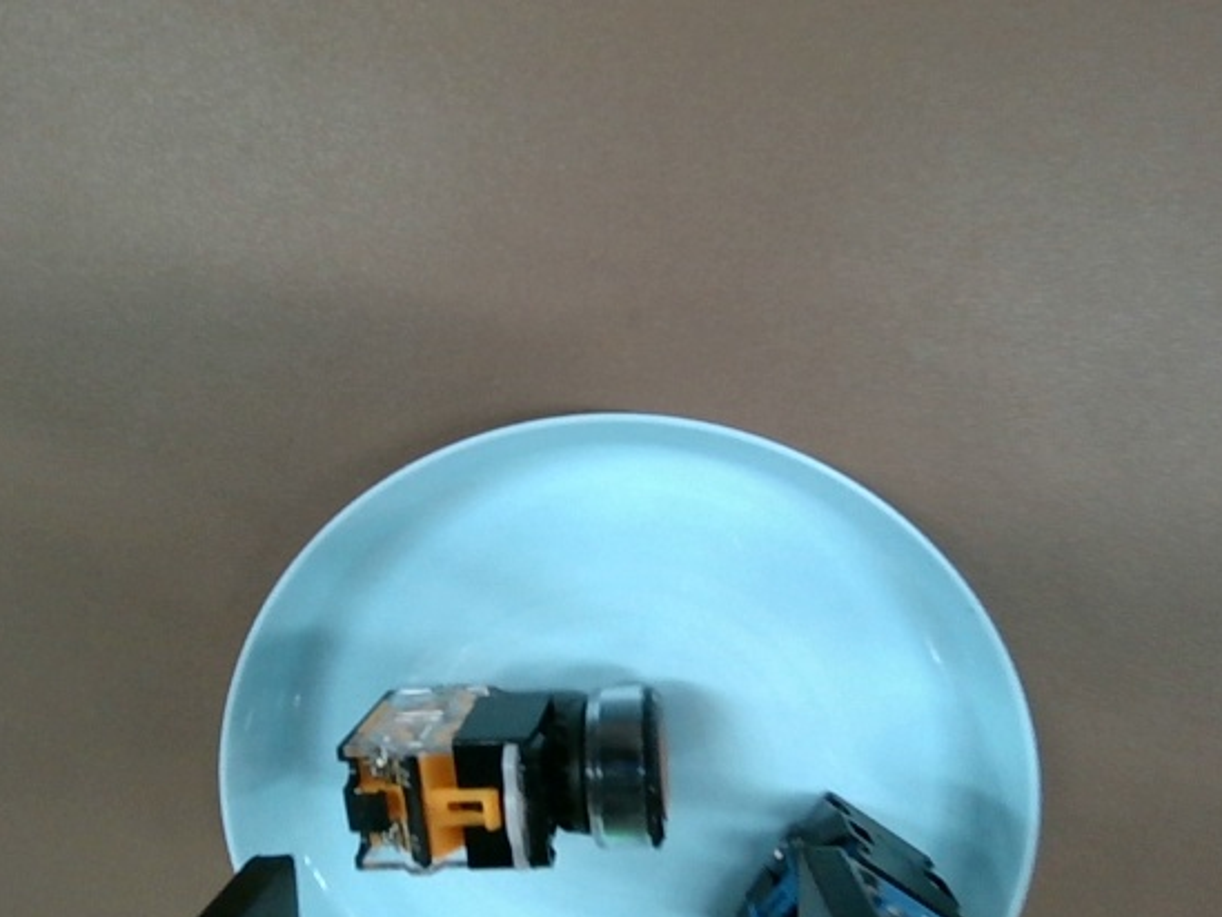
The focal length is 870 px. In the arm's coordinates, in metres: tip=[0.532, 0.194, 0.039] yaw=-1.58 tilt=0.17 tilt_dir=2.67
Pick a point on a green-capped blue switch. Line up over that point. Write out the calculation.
Green-capped blue switch: pixel (771, 900)
Spot straight below the gripper: (564, 821)
Error right in the picture ~ 0.045 m
Error up in the picture ~ -0.029 m
Picture right, in the arm's axes = (cos(yaw), sin(yaw)) = (cos(-1.58), sin(-1.58)) = (-0.009, -1.000)
Picture up, in the arm's axes = (-sin(yaw), cos(yaw)) = (1.000, -0.009)
Move = error right * picture right + error up * picture up = 0.045 * (-0.009, -1.000) + (-0.029) * (1.000, -0.009) = (-0.029, -0.045) m
Target = tip + move = (0.532, 0.194) + (-0.029, -0.045) = (0.503, 0.149) m
Length of the move = sqrt((-0.029)**2 + (-0.045)**2) = 0.054 m
Lined up before the move (within 0.02 m)? 0.054 >= 0.02, so no
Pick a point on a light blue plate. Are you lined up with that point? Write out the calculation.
Light blue plate: pixel (624, 499)
Spot straight below the gripper: (564, 821)
Error right in the picture ~ 0.011 m
Error up in the picture ~ 0.062 m
Picture right, in the arm's axes = (cos(yaw), sin(yaw)) = (cos(-1.58), sin(-1.58)) = (-0.009, -1.000)
Picture up, in the arm's axes = (-sin(yaw), cos(yaw)) = (1.000, -0.009)
Move = error right * picture right + error up * picture up = 0.011 * (-0.009, -1.000) + 0.062 * (1.000, -0.009) = (0.062, -0.012) m
Target = tip + move = (0.532, 0.194) + (0.062, -0.012) = (0.594, 0.182) m
Length of the move = sqrt(0.062**2 + (-0.012)**2) = 0.063 m
Lined up (within 0.02 m)? 0.063 >= 0.02, so no
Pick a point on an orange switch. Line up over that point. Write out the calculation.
Orange switch: pixel (497, 780)
Spot straight below the gripper: (564, 821)
Error right in the picture ~ -0.013 m
Error up in the picture ~ 0.012 m
Picture right, in the arm's axes = (cos(yaw), sin(yaw)) = (cos(-1.58), sin(-1.58)) = (-0.009, -1.000)
Picture up, in the arm's axes = (-sin(yaw), cos(yaw)) = (1.000, -0.009)
Move = error right * picture right + error up * picture up = -0.013 * (-0.009, -1.000) + 0.012 * (1.000, -0.009) = (0.012, 0.013) m
Target = tip + move = (0.532, 0.194) + (0.012, 0.013) = (0.544, 0.207) m
Length of the move = sqrt(0.012**2 + 0.013**2) = 0.018 m
Lined up before the move (within 0.02 m)? 0.018 < 0.02, so yes
